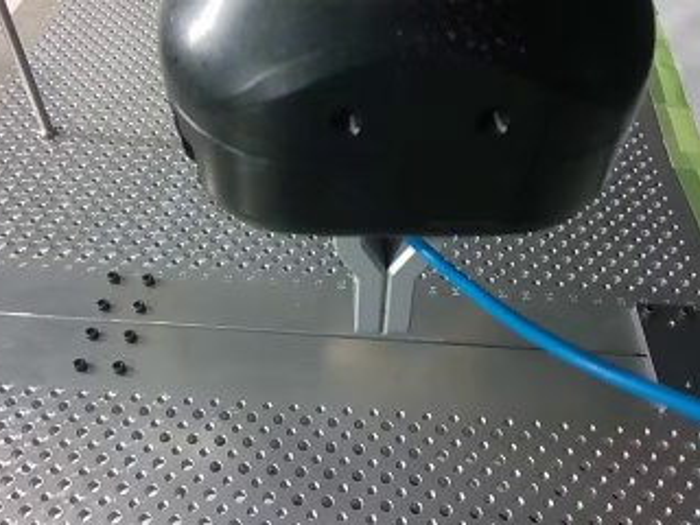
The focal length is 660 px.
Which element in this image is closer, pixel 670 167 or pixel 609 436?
pixel 609 436

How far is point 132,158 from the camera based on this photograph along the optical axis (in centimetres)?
68.0

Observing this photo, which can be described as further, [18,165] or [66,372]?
[18,165]

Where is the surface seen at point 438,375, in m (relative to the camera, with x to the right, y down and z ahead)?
(0.069, 0.088, 0.519)

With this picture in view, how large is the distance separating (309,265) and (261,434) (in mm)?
168

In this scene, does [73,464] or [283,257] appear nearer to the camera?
[73,464]

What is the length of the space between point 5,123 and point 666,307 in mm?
676

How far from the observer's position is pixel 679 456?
1.581ft

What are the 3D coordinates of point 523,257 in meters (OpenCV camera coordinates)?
(0.158, -0.005, 0.607)

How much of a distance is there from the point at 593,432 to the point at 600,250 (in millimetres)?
191

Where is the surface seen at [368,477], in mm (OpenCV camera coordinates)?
(13, 150, 460)

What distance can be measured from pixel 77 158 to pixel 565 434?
528 millimetres

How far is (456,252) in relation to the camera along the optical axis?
23.96 inches

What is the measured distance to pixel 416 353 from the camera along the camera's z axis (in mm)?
532

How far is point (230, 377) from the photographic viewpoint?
50.9cm

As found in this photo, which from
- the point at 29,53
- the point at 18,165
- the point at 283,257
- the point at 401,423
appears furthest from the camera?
the point at 29,53

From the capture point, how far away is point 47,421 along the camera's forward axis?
478mm

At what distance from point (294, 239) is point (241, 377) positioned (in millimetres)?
154

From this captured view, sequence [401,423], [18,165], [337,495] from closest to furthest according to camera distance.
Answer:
[337,495] → [401,423] → [18,165]

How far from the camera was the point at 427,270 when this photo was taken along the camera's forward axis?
59.4 centimetres

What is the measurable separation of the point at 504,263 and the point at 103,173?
0.399 meters

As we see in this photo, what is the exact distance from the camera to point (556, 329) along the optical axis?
0.553 meters

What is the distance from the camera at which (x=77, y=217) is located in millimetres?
620
